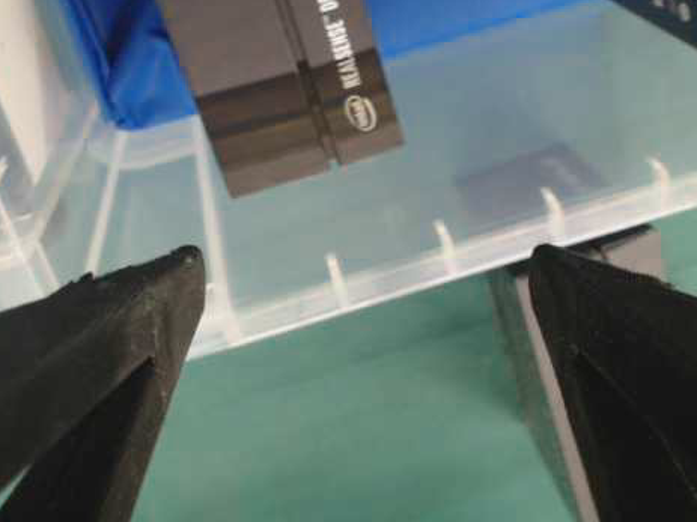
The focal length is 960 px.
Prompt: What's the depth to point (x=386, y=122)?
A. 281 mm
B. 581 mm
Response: A

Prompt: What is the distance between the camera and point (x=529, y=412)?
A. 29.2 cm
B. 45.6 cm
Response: B

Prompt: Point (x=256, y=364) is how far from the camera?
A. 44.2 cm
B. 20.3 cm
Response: A

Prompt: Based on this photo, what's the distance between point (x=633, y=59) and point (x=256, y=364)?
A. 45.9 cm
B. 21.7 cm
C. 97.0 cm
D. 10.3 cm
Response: B

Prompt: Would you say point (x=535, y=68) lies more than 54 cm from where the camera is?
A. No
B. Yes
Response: A

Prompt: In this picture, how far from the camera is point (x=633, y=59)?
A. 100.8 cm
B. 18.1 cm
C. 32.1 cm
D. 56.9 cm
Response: C

